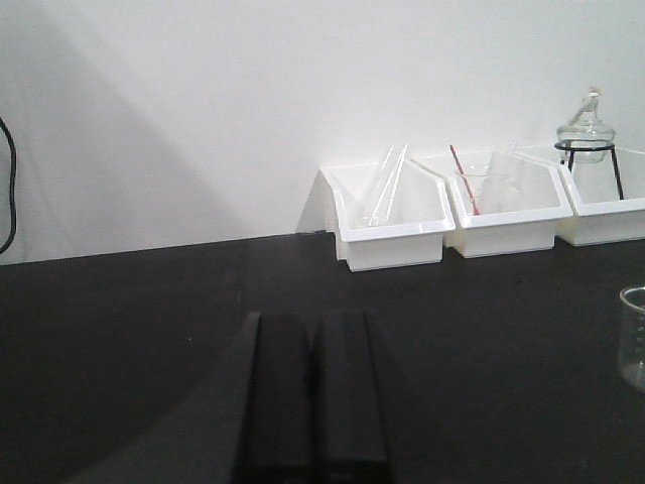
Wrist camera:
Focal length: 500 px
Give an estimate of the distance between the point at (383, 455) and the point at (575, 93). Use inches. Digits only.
37.4
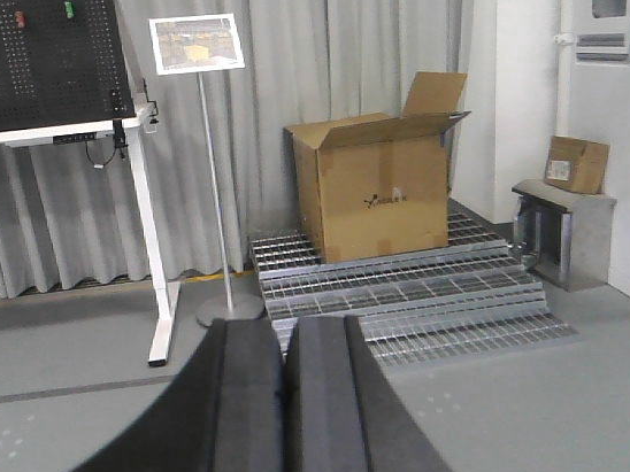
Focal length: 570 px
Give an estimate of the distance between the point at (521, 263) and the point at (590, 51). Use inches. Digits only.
34.4
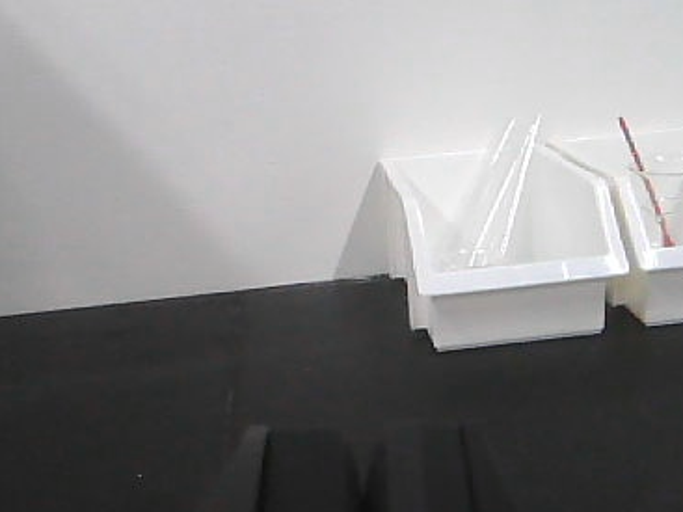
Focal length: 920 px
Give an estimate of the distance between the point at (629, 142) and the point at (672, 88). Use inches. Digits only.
3.0
